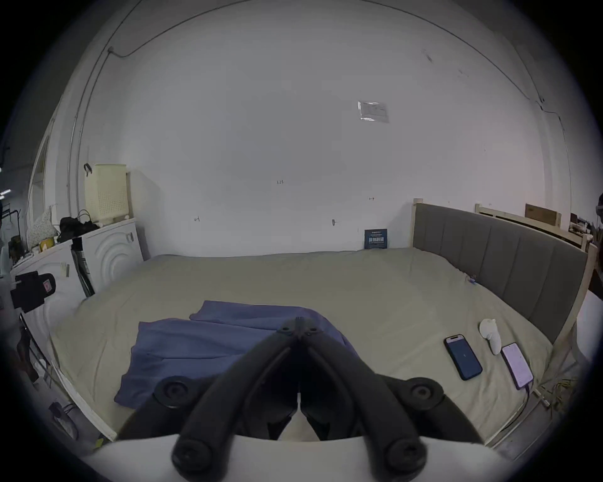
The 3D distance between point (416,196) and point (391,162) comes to 0.319 m.
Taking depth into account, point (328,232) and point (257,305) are 0.762 m apart.
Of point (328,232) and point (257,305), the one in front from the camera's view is point (257,305).
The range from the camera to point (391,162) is 1.063 m.
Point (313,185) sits 1.110 m from the camera.
